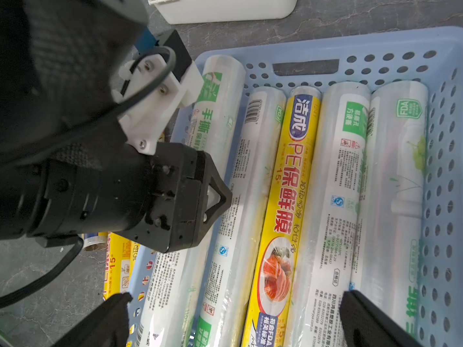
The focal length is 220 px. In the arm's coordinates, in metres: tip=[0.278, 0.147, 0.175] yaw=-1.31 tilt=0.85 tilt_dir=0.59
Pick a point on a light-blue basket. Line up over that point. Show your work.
Light-blue basket: pixel (459, 166)
Spot straight below the gripper: (280, 286)
Error right in the image ~ 0.137 m
Error up in the image ~ 0.080 m
Image right, in the arm's axes = (cos(yaw), sin(yaw)) = (cos(-1.31), sin(-1.31)) = (0.258, -0.966)
Image up, in the arm's axes = (-sin(yaw), cos(yaw)) = (0.966, 0.258)
Move = error right * image right + error up * image up = 0.137 * (0.258, -0.966) + 0.080 * (0.966, 0.258) = (0.113, -0.112) m
Goal = tip + move = (0.278, 0.147) + (0.113, -0.112) = (0.391, 0.035) m
Length of the move = sqrt(0.113**2 + (-0.112)**2) = 0.159 m
Already lined up (within 0.02 m)? 0.159 >= 0.02, so no
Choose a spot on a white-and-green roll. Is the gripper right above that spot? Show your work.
White-and-green roll: pixel (216, 115)
Spot straight below the gripper: (280, 286)
Error right in the image ~ -0.049 m
Error up in the image ~ 0.158 m
Image right, in the arm's axes = (cos(yaw), sin(yaw)) = (cos(-1.31), sin(-1.31)) = (0.258, -0.966)
Image up, in the arm's axes = (-sin(yaw), cos(yaw)) = (0.966, 0.258)
Move = error right * image right + error up * image up = -0.049 * (0.258, -0.966) + 0.158 * (0.966, 0.258) = (0.140, 0.088) m
Goal = tip + move = (0.278, 0.147) + (0.140, 0.088) = (0.418, 0.235) m
Length of the move = sqrt(0.140**2 + 0.088**2) = 0.165 m
Lined up (within 0.02 m)? 0.165 >= 0.02, so no
